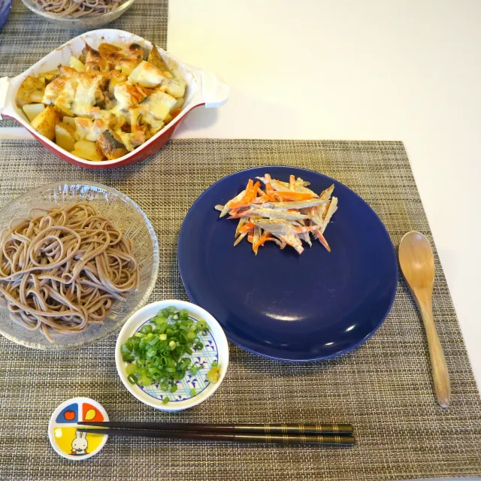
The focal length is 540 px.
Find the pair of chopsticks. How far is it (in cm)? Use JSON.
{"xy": [228, 432], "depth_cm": 44.5}
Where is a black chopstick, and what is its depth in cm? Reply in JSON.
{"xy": [227, 428], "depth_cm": 44.6}
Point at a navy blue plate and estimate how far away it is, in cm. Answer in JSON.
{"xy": [289, 279], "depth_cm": 49.9}
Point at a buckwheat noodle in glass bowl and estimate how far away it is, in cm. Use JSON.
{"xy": [64, 264], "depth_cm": 47.3}
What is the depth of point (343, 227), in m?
0.52
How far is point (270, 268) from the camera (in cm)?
50.6
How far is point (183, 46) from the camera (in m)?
0.69
